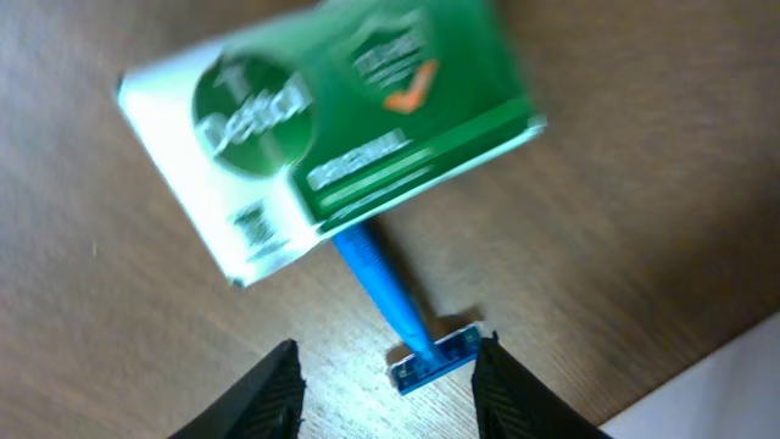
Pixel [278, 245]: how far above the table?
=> Roughly 1.6 inches.
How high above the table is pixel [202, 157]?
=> Roughly 1.5 inches.
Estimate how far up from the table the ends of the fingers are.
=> Roughly 2.1 inches.
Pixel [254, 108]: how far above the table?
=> Roughly 1.5 inches.
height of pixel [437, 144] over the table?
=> Roughly 1.4 inches.
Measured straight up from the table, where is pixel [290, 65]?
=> Roughly 1.4 inches.
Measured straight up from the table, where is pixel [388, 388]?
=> Roughly 0.0 inches.
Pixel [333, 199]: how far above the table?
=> Roughly 1.6 inches.
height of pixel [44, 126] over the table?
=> Roughly 0.0 inches.
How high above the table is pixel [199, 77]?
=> Roughly 1.4 inches.
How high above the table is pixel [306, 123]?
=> Roughly 1.5 inches.
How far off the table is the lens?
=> Roughly 5.1 inches.
